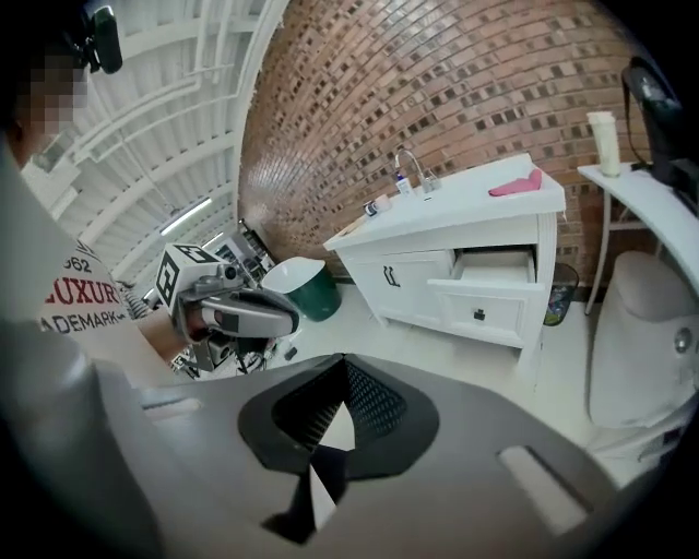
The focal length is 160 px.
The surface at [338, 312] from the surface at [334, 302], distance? The Euclidean distance from the surface at [338, 312] to the surface at [334, 302] measures 0.12 meters.
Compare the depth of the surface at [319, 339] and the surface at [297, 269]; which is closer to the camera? Of the two, the surface at [319, 339] and the surface at [297, 269], the one nearest the camera is the surface at [319, 339].
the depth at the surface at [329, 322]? The z-distance from the camera to the surface at [329, 322] is 1.70 meters.
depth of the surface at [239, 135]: The photo places the surface at [239, 135] at a depth of 1.93 meters.
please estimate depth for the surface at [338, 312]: In this image, the depth of the surface at [338, 312] is roughly 1.77 meters.
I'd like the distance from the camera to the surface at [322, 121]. The surface at [322, 121] sits 1.07 meters from the camera.
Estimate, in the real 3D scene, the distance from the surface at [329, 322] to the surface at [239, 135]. The surface at [329, 322] and the surface at [239, 135] sit about 3.21 meters from each other.
